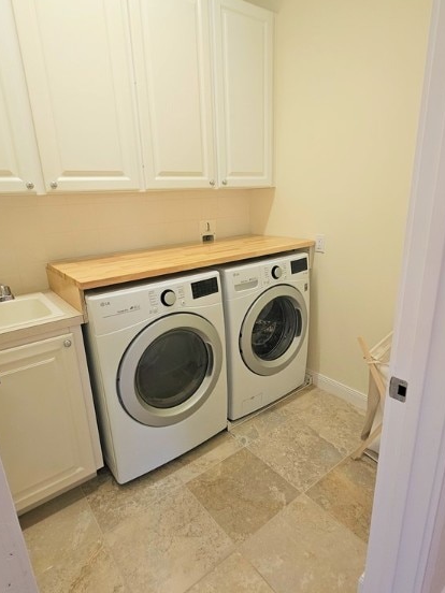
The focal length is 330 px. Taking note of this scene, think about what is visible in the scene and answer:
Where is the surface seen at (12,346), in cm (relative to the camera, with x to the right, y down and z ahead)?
(-78, 19, 121)

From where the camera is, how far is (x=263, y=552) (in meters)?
1.24

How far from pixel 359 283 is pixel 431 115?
150 cm

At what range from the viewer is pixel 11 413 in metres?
1.25

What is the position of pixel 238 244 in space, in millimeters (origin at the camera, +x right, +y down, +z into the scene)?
(96, -330, 2100)

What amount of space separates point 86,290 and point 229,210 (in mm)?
1396

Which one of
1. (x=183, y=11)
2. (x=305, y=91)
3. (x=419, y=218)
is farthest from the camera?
(x=305, y=91)

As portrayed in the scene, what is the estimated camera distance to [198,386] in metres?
1.71

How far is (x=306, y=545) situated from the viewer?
1266mm

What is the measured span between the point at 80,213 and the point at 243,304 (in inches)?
40.9

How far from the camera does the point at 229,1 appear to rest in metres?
1.79

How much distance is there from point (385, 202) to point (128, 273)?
1373 millimetres

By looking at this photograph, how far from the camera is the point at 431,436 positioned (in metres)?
0.68

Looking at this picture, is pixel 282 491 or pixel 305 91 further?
pixel 305 91

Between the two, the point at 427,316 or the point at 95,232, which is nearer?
the point at 427,316

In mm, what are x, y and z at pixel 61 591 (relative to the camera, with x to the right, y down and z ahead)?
(-567, 1038, 1136)

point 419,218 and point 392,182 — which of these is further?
point 392,182

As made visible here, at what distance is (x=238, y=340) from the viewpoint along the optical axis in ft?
5.89

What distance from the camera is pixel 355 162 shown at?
1832 millimetres

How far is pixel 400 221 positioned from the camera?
1740 mm

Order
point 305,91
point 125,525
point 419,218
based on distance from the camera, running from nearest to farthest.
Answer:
point 419,218, point 125,525, point 305,91

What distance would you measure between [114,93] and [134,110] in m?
0.11

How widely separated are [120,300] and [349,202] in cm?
139
